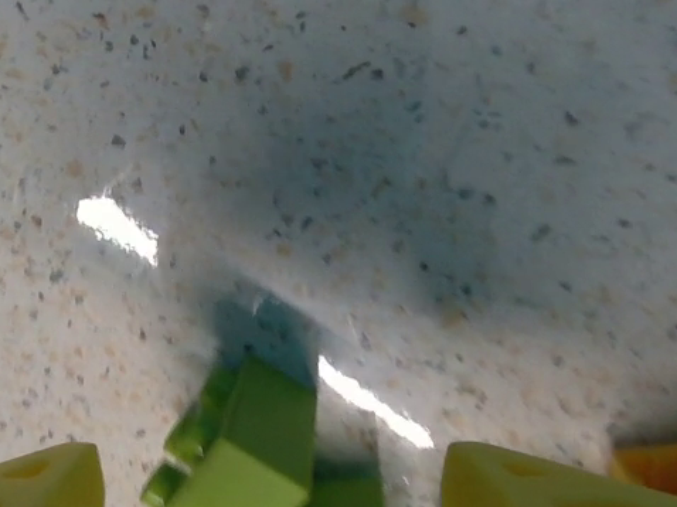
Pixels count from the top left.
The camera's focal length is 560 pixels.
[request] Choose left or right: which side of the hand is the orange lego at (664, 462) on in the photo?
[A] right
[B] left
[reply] A
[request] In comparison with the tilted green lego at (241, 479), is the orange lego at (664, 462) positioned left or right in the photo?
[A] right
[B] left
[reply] A
